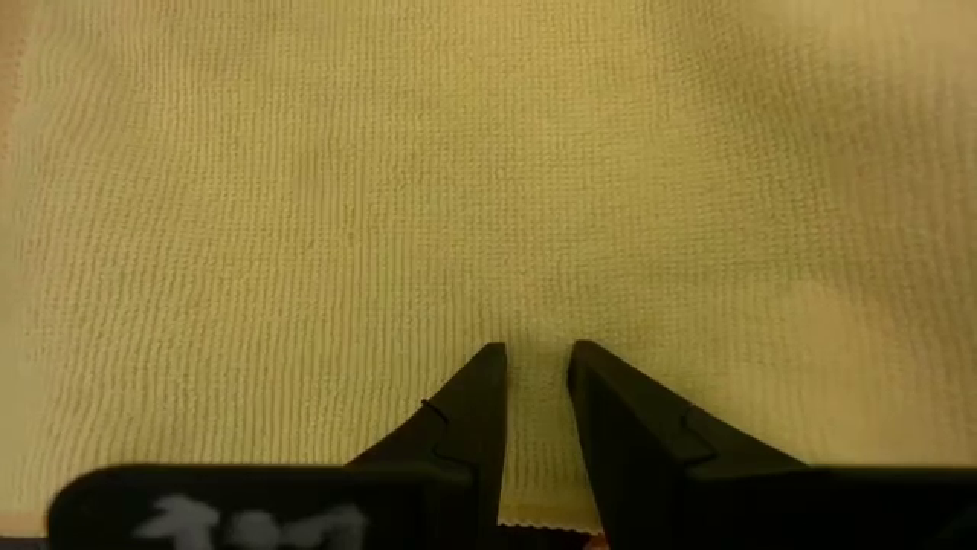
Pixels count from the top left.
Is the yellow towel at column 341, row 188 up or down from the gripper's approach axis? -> up
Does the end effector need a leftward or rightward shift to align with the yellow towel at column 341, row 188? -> left
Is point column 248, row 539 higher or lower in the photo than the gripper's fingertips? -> lower
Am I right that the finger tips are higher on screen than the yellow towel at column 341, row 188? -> no
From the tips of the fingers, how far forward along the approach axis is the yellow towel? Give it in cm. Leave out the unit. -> 2.3
